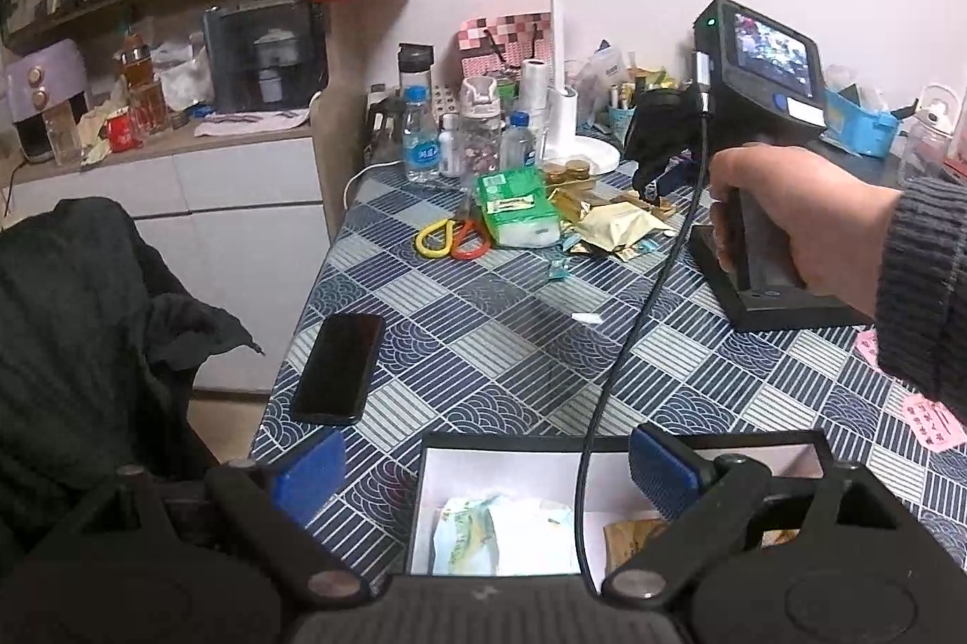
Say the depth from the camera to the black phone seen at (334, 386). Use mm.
553

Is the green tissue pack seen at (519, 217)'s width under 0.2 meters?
Yes

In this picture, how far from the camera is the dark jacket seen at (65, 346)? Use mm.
409

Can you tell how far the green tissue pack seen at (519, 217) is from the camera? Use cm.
74.7

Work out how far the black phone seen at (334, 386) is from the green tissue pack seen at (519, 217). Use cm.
36.4

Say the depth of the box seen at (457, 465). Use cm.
38.9

